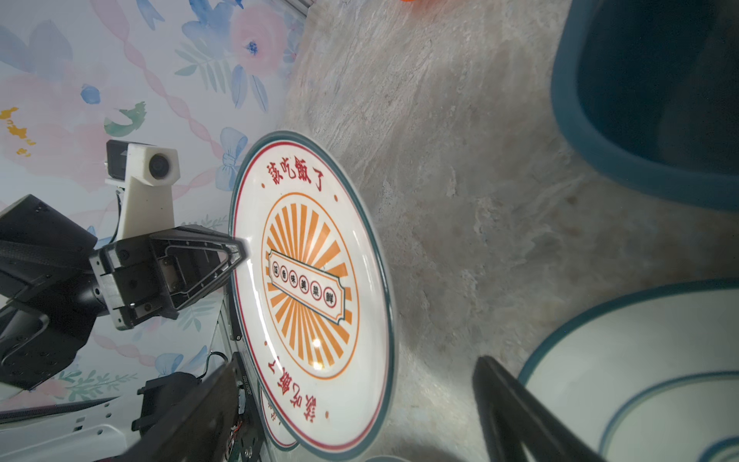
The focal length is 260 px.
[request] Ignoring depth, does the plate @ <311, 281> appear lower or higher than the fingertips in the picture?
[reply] The plate @ <311, 281> is higher in the picture.
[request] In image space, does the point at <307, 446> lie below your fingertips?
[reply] Yes.
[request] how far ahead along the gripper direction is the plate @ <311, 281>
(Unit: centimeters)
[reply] Approximately 6.6 centimeters.
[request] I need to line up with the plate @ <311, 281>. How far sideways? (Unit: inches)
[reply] About 1.0 inches left.
